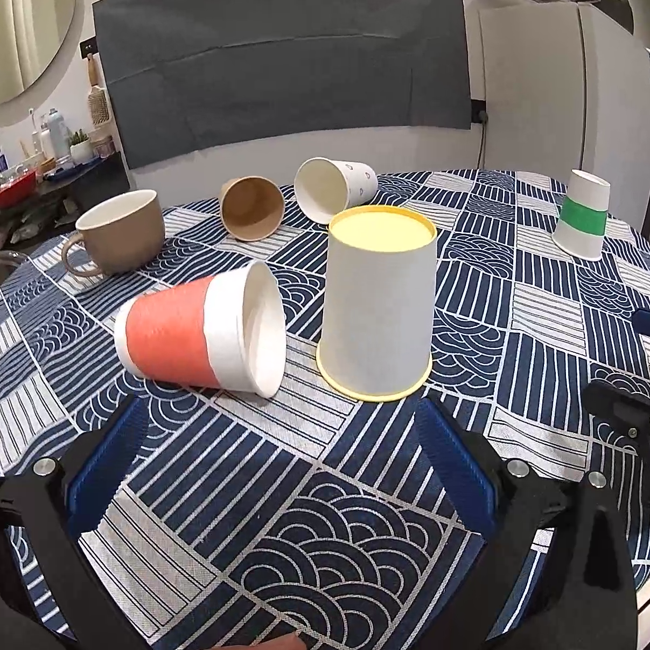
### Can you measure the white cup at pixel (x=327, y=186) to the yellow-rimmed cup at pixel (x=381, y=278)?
Estimated: 0.244 m.

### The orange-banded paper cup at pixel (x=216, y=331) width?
Looks like 0.060 m.

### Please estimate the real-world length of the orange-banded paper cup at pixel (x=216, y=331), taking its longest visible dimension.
I'd put the orange-banded paper cup at pixel (x=216, y=331) at 0.106 m.

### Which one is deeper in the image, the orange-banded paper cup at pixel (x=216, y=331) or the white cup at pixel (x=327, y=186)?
The white cup is further.

